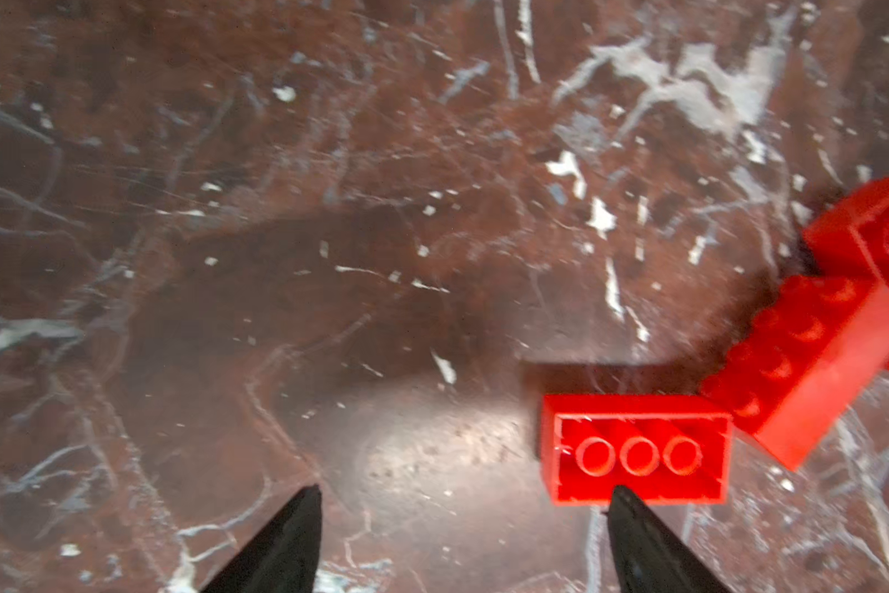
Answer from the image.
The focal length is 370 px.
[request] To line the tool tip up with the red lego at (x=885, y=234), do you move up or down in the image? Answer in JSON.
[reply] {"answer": "up"}
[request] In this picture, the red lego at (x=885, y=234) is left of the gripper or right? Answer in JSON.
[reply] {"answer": "right"}
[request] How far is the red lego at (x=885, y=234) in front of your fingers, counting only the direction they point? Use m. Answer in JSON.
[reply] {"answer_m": 0.063}
